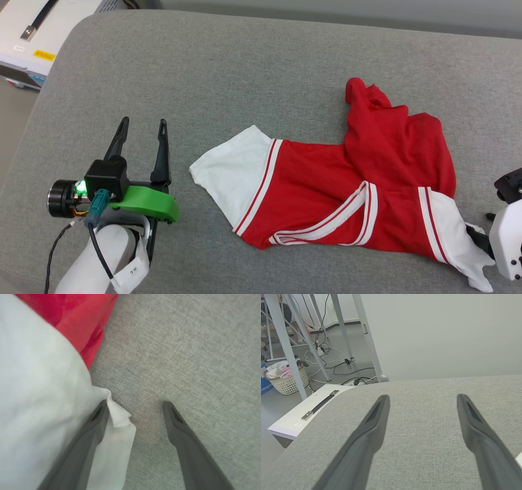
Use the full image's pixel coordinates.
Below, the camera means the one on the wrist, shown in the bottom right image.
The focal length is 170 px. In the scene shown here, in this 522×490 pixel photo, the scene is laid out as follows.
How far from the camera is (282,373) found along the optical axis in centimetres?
124.9

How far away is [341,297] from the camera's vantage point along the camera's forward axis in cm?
270.9

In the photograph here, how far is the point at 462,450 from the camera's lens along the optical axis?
22.6cm

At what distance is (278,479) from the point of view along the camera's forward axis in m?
0.281

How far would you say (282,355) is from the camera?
6.963ft

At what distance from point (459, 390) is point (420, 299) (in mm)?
337

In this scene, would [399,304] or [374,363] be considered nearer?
[399,304]

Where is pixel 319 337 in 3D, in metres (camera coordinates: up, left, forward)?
(0.778, 1.020, 2.562)

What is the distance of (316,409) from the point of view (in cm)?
76.9

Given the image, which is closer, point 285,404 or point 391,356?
point 391,356

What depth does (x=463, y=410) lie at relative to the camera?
8.8 cm

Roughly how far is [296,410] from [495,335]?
2.773 feet

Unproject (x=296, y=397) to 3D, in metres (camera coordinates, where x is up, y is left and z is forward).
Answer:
(-0.039, 0.651, 1.266)

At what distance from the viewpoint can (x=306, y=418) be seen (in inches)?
28.94

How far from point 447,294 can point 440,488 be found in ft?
1.668

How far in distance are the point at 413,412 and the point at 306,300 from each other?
274.2 centimetres

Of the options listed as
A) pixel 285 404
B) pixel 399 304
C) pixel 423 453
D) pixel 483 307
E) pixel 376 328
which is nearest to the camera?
pixel 423 453
